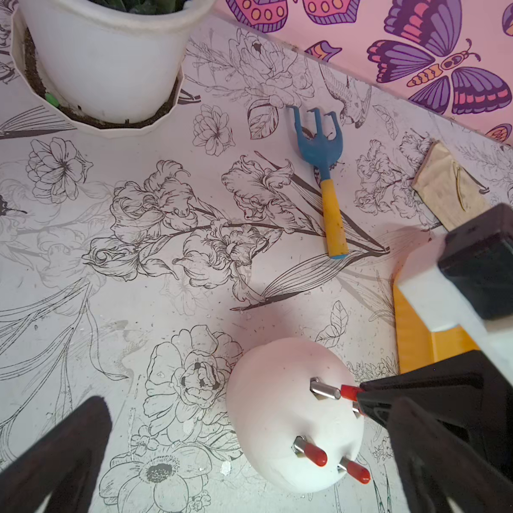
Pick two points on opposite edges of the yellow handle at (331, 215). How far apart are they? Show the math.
Real span: about 10.2 cm
Opposite edges: (326, 180), (339, 257)
Apparent span = sqrt((339 - 326)^2 + (257 - 180)^2) = 78 px
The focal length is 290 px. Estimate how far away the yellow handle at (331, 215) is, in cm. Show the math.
Depth = focal length * real span / apparent span = 290 * 10.2 / 78 = 37.9 cm
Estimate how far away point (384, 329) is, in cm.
41.0
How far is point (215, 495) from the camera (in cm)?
28.3
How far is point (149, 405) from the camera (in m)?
0.28
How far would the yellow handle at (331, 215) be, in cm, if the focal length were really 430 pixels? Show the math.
Depth = focal length * real span / apparent span = 430 * 10.2 / 78 = 56.2 cm
